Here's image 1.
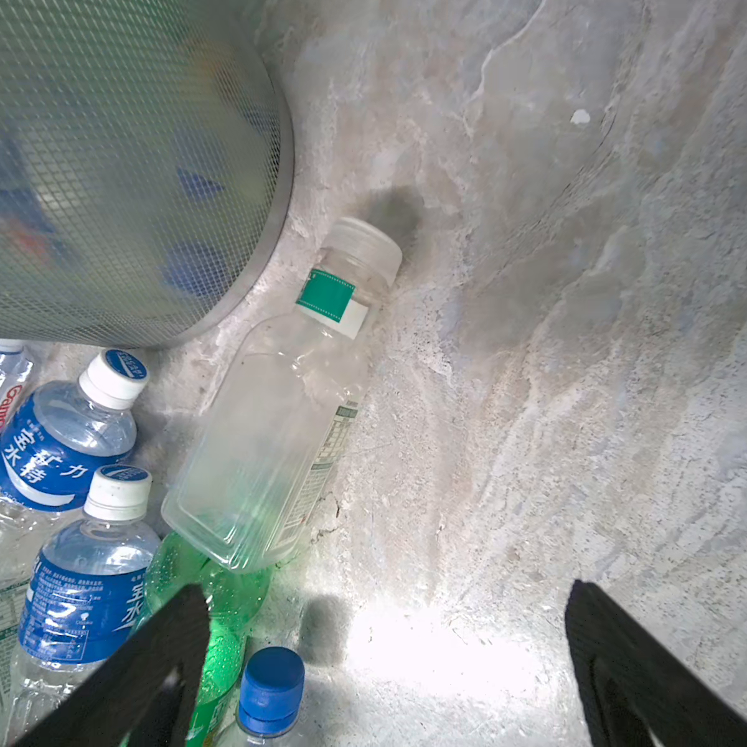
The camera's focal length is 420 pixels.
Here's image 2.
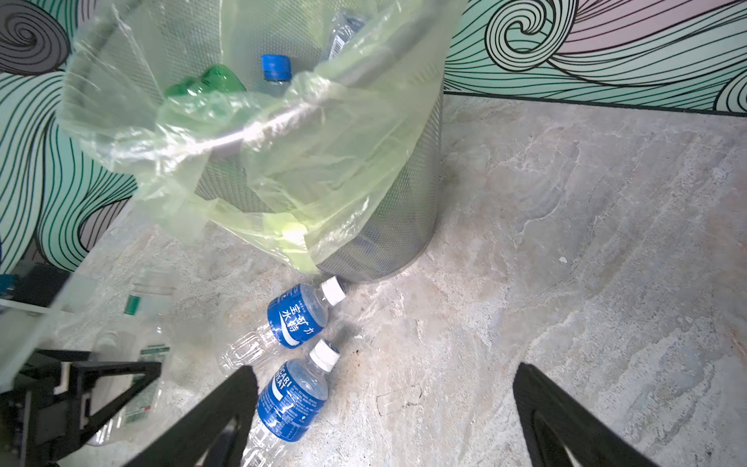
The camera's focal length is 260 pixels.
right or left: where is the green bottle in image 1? Left.
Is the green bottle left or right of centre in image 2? Left.
